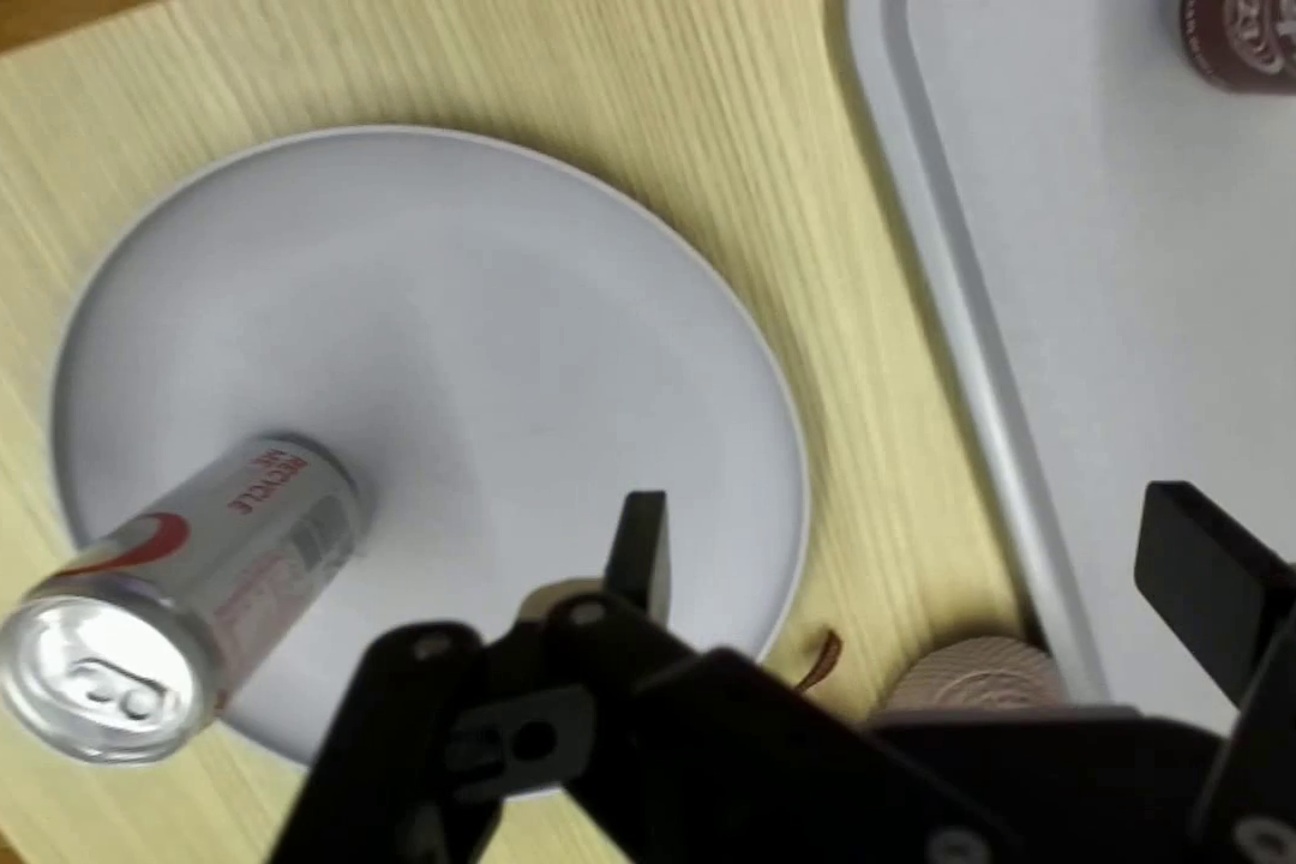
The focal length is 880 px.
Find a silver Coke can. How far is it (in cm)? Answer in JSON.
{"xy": [240, 540], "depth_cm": 25.8}
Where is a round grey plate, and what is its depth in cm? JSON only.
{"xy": [527, 301], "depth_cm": 30.1}
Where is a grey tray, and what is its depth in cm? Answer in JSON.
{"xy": [1165, 301], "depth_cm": 31.0}
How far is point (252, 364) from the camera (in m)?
0.30
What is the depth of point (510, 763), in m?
0.10
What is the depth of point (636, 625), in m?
0.11
